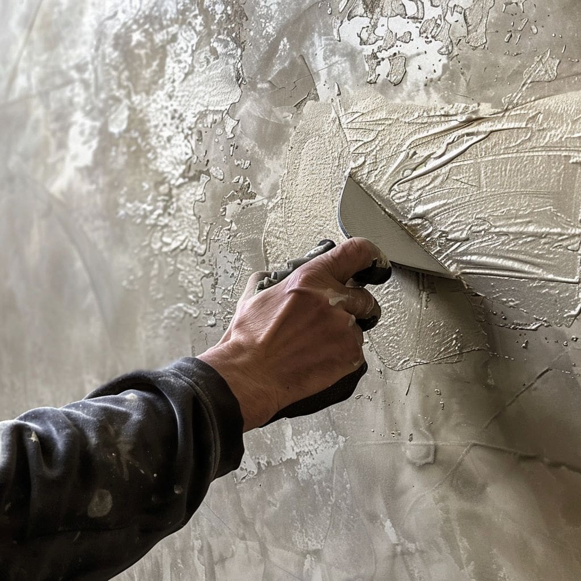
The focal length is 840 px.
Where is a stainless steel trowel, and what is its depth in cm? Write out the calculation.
Position in the image: (384, 231)
Edges: (341, 196), (455, 277)
Span in the image = sqrt((455 - 341)^2 + (277 - 196)^2) = 140 px
Actual span: about 11.0 cm
Depth = focal length * actual span / span in the image = 840 * 11.0 / 140 = 66.0 cm
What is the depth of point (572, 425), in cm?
59.3
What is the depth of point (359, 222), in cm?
66.1
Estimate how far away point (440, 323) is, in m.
0.659
